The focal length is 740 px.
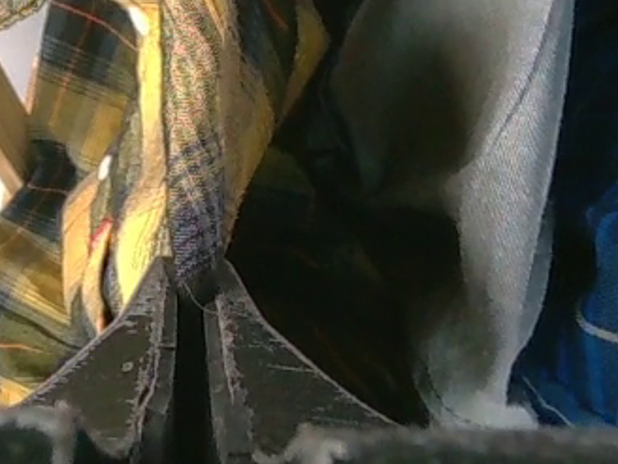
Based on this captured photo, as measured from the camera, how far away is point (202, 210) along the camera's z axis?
0.124m

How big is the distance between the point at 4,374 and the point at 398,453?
0.492 meters

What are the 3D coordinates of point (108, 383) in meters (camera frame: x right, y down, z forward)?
(-0.023, 0.017, 0.083)

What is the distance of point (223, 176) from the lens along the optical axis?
0.127m

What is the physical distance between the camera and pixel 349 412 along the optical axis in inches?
3.13

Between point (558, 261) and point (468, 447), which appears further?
point (558, 261)

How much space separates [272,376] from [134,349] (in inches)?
0.76

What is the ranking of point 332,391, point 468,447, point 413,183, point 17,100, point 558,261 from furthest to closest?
point 17,100 → point 413,183 → point 558,261 → point 332,391 → point 468,447

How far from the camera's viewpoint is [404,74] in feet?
0.757

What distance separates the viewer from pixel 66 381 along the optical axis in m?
0.084

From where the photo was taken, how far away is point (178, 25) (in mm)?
122

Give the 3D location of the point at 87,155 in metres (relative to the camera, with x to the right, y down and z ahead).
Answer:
(-0.145, -0.050, 0.468)

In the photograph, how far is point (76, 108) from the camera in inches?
18.01

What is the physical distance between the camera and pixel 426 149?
225 mm

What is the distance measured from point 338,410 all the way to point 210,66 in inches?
2.67

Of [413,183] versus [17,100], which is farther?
[17,100]

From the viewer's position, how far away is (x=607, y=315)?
0.616ft

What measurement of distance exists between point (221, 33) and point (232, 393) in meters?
0.067

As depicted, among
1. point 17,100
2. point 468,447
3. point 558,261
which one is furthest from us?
point 17,100

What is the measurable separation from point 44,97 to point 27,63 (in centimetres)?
17.2

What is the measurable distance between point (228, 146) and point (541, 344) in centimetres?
12.0

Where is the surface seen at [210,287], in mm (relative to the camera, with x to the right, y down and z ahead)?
(-16, 9, 122)

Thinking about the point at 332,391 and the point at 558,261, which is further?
the point at 558,261
